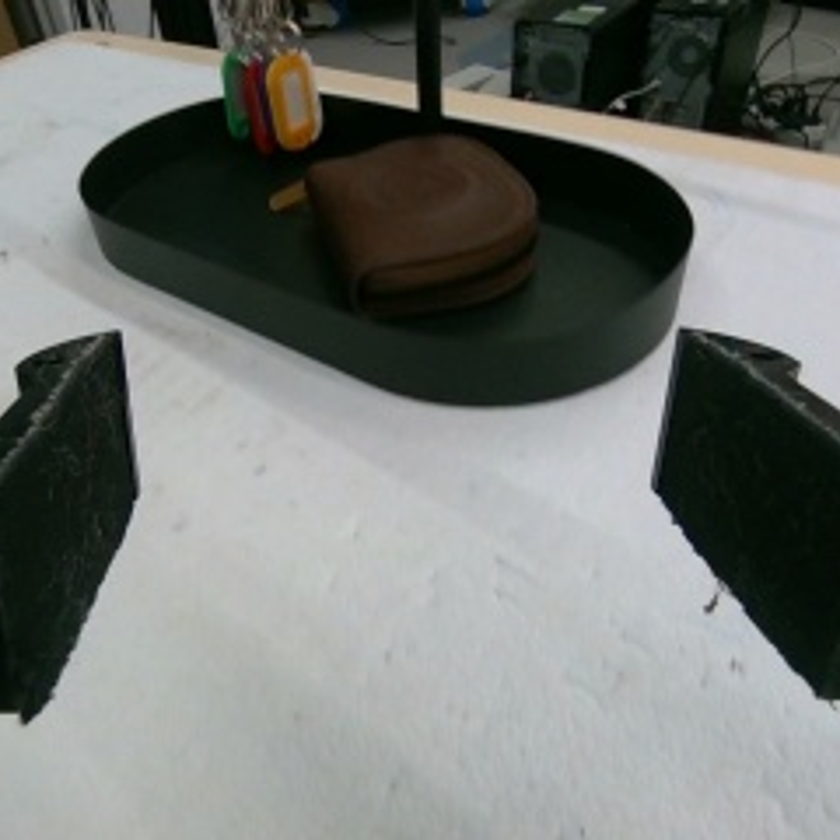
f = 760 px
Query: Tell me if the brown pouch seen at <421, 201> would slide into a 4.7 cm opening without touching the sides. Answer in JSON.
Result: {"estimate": false}
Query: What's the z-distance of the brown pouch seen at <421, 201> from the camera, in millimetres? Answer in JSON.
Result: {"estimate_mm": 314}
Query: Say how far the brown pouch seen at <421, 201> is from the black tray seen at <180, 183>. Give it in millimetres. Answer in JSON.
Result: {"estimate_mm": 170}
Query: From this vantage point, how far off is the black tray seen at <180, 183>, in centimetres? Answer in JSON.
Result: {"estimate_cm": 42.4}
